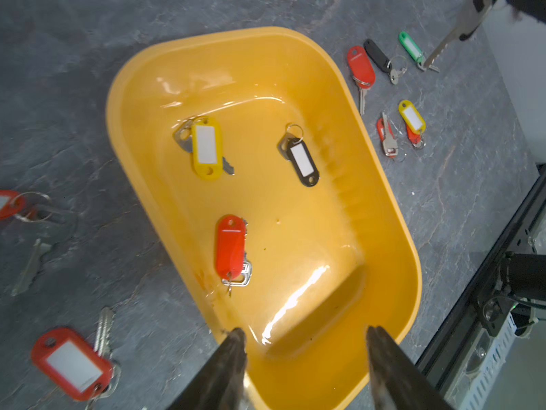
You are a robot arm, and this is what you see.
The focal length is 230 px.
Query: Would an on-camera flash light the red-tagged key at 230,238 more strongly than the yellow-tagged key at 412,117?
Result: Yes.
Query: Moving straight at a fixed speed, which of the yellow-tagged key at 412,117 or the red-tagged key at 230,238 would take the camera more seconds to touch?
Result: The yellow-tagged key.
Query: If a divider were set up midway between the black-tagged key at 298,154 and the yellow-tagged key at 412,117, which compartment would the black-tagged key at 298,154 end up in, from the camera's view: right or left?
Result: Left.
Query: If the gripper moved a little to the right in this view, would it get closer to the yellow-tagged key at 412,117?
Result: Yes.
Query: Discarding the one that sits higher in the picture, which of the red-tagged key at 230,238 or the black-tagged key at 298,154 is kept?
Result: The red-tagged key.
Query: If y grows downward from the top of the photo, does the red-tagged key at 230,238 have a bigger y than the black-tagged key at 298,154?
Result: Yes.
